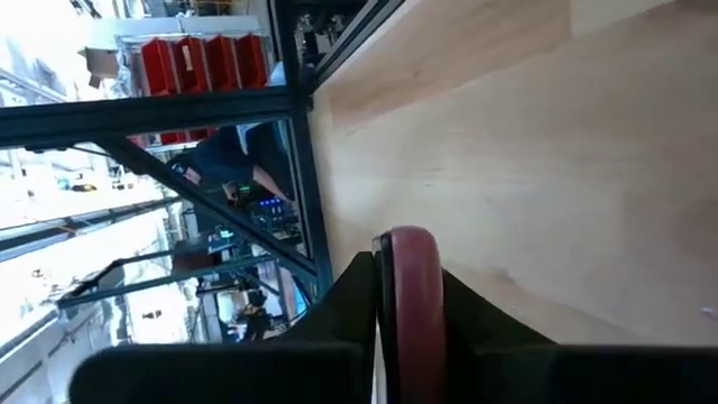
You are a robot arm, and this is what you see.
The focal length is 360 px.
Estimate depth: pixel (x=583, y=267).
roughly 12.2 cm
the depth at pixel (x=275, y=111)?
roughly 47.1 cm
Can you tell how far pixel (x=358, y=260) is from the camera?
roughly 9.7 cm
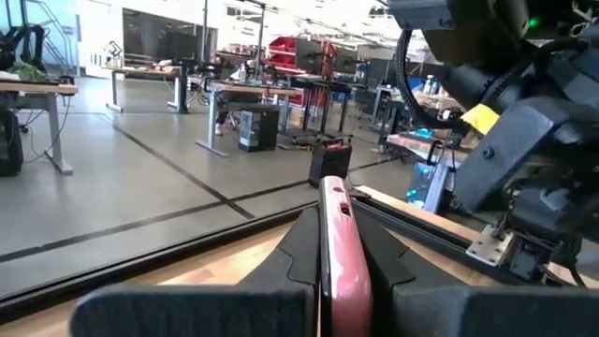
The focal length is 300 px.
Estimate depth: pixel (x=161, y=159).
roughly 307.5 cm
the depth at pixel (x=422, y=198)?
roughly 232.2 cm
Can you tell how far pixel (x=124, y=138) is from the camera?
roughly 354.3 cm
